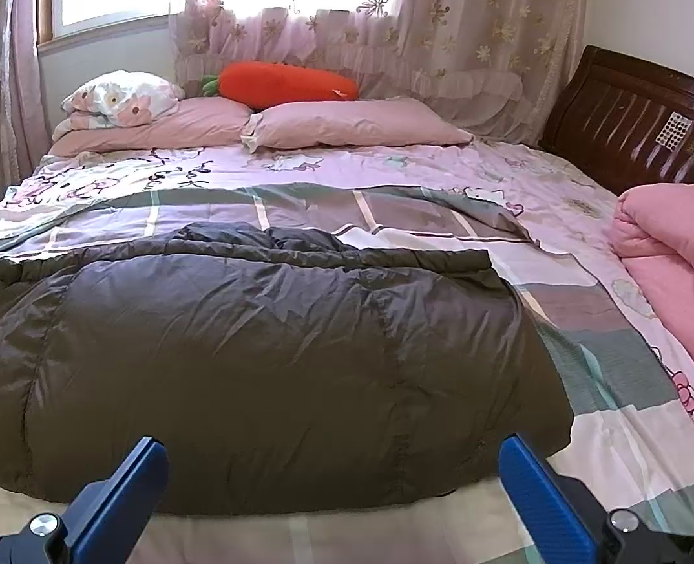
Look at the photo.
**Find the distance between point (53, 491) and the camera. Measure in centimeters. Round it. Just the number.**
21

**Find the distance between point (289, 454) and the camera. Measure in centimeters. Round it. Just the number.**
24

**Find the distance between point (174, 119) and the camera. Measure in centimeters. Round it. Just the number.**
105

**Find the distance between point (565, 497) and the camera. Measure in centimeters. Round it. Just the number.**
7

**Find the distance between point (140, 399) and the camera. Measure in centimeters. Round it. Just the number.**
23

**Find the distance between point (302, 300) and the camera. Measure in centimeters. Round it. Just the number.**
29

